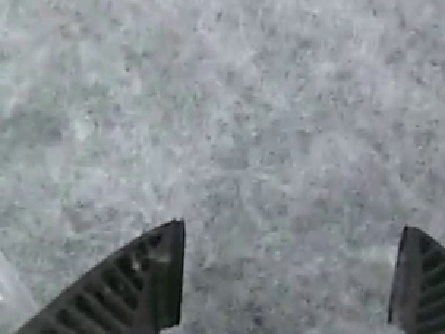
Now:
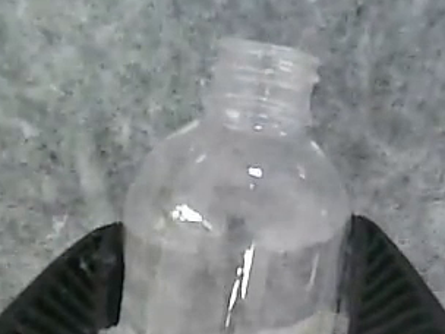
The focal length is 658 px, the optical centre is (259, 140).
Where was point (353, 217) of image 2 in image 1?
moved
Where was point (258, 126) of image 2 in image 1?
out of view
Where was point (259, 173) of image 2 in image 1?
out of view
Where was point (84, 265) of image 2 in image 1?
on the gripper
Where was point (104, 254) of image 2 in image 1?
on the gripper
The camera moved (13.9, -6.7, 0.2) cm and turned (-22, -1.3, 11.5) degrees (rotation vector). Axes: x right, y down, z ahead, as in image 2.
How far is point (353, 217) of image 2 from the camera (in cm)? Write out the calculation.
Match in image 1: it moved, so can't triangulate
Depth by eye ≈ 13.5 cm
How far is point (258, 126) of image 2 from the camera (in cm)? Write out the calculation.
Match in image 1: out of view, so can't triangulate
Depth by eye ≈ 12.7 cm
